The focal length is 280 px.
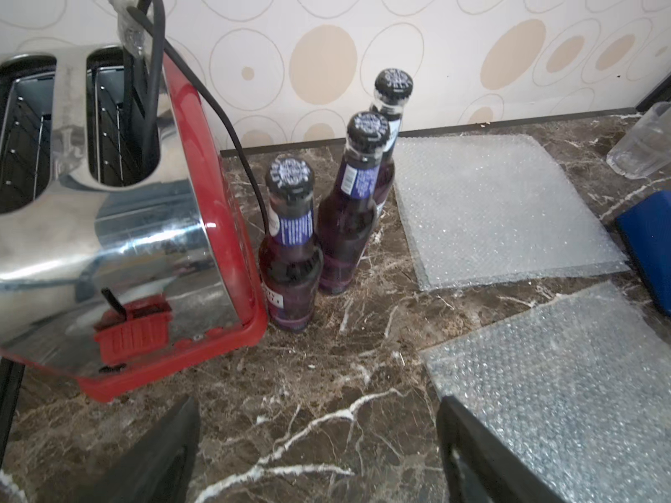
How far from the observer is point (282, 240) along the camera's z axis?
0.601 ft

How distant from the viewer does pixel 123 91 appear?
0.241m

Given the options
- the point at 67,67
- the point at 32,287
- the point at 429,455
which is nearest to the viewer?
the point at 32,287

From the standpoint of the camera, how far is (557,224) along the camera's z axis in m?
0.446

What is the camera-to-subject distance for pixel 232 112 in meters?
0.430

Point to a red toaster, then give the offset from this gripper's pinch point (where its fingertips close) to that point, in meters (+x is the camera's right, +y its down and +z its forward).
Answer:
[71,218], offset (-0.142, -0.068, 0.053)

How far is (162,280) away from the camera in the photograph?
175 millimetres

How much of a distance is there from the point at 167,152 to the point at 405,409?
1.013ft

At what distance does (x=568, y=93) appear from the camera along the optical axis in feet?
1.984

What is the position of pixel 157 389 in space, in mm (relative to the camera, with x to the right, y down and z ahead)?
(-183, 133, 278)

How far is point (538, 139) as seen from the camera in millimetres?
557

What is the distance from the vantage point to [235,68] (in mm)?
384

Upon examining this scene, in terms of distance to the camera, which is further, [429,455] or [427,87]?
[427,87]

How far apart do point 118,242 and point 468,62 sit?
55.9 centimetres

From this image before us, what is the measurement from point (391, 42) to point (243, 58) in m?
0.217

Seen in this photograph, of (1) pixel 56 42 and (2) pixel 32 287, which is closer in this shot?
(2) pixel 32 287

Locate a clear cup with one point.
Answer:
(656,140)

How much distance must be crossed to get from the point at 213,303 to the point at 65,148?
132 millimetres

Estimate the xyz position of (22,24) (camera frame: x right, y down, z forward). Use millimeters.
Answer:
(-337, -228, 281)
